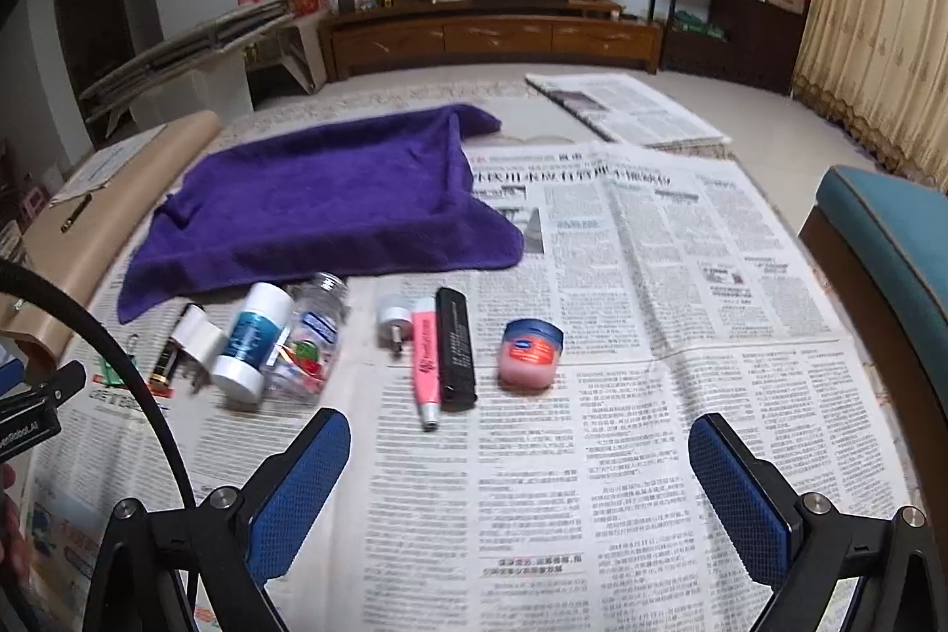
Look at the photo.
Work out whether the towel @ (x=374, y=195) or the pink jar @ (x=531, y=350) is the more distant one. The towel.
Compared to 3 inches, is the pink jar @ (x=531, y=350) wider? No.
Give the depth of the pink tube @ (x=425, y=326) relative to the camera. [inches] 9.7 inches.
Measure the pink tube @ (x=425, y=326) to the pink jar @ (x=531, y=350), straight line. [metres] 0.069 metres.
